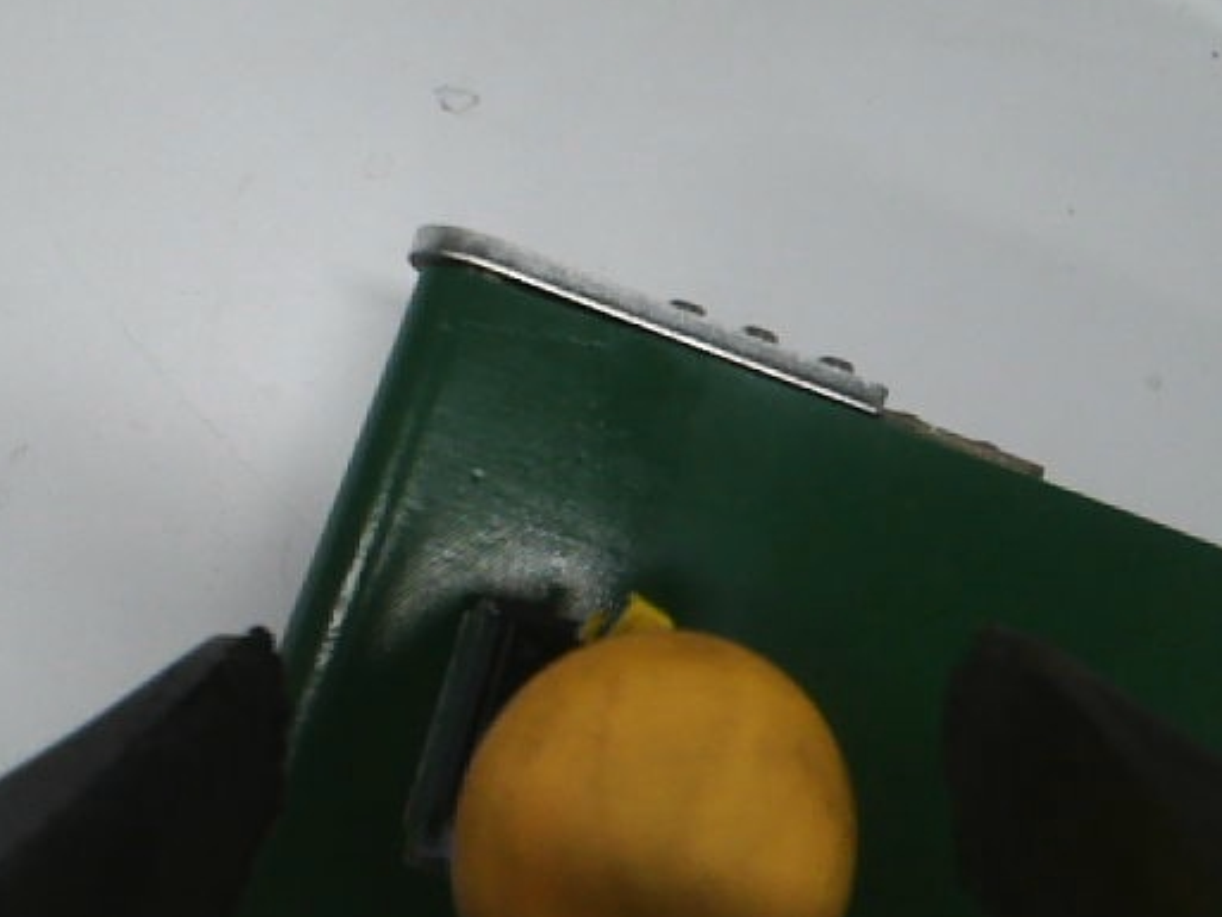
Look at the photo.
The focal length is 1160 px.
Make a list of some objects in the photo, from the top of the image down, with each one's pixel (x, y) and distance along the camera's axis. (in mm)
- yellow plastic part: [639, 615], 181 mm
- black plastic part: [501, 644], 178 mm

